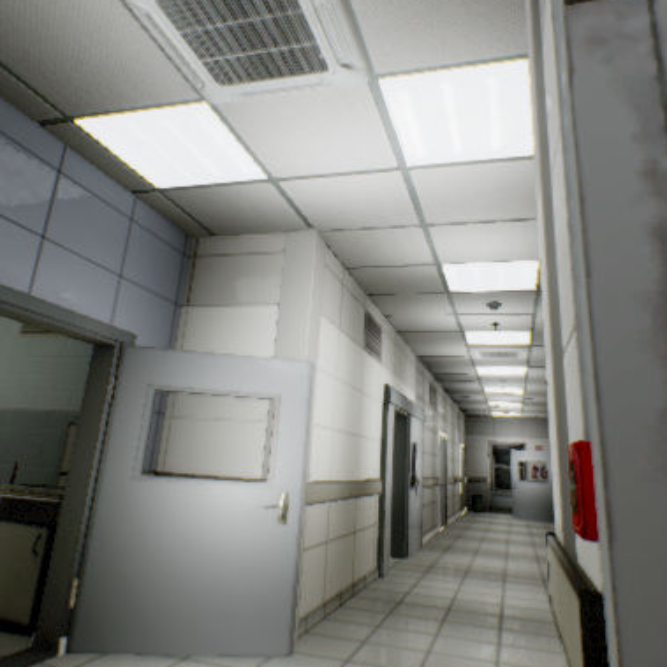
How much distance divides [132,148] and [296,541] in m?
3.03

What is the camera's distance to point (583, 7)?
0.92m

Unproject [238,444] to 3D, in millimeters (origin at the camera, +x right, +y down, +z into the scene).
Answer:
(-791, 890, 4829)

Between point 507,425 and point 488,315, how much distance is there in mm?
14908

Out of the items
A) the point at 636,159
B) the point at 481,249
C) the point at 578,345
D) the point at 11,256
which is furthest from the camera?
the point at 481,249

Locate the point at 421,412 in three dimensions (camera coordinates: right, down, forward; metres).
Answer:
(1.58, 1.35, 10.30)

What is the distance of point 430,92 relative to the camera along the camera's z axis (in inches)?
118

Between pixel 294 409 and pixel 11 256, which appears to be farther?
pixel 294 409

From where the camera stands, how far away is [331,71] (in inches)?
110

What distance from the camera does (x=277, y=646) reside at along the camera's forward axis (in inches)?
163

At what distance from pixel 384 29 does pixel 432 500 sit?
11.2 meters

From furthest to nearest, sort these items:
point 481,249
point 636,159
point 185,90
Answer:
point 481,249, point 185,90, point 636,159

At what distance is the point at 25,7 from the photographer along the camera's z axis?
257 centimetres

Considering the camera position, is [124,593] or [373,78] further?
[124,593]

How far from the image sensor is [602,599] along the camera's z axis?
2.71 feet

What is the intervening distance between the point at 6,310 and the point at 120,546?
180 centimetres

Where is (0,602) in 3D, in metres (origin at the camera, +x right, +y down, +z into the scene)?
(-2.42, 1.92, 4.36)

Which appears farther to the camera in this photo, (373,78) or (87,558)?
(87,558)

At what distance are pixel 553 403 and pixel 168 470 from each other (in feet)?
13.4

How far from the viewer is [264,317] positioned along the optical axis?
502 centimetres

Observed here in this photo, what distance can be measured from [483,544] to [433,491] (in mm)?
1682

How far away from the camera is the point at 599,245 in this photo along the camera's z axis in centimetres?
83

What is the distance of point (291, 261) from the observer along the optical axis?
16.6 feet
